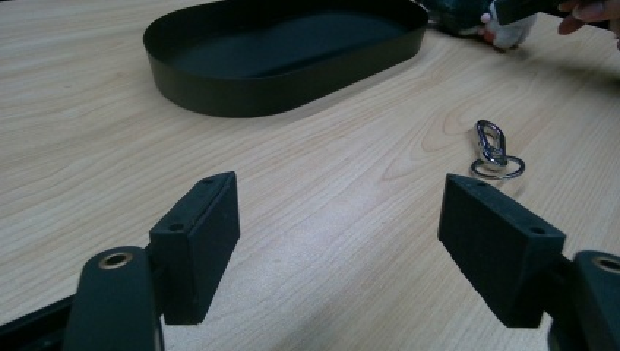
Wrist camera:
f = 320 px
**Question:** depth from camera for the tray wall seen at 242,95
Round it.
**Answer:** 22 centimeters.

**Question:** Given the spot at 579,243 and the clip seen at 492,151, return the one closer to the camera.
**Answer:** The spot at 579,243.

**Question:** I want to know how far the spot at 408,111 is from the camera. Round it.
**Answer:** 25 centimeters.

**Question:** Need depth of the spot at 158,282 from the camera. Round it.
**Answer:** 7 centimeters.

**Question:** Between the spot at 528,220 and the spot at 233,101, what's closest to the camera?
**Answer:** The spot at 528,220.

